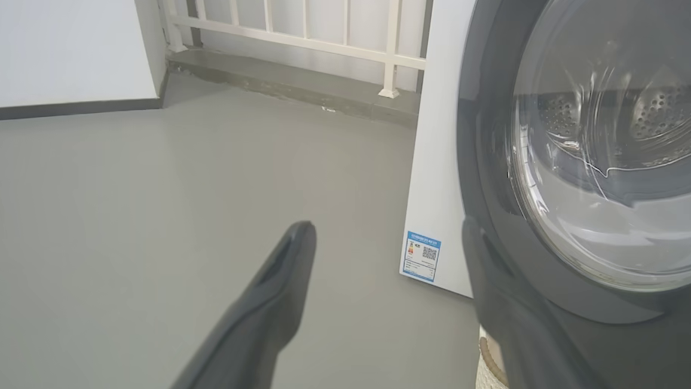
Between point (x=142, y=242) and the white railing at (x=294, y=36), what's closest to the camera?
point (x=142, y=242)
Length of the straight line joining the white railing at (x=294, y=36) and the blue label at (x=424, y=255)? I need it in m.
1.09 meters
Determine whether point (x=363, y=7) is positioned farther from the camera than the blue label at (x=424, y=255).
yes
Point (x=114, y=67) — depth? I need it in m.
1.31 meters
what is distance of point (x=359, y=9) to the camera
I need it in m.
1.28 meters
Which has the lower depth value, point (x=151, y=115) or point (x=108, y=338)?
point (x=108, y=338)
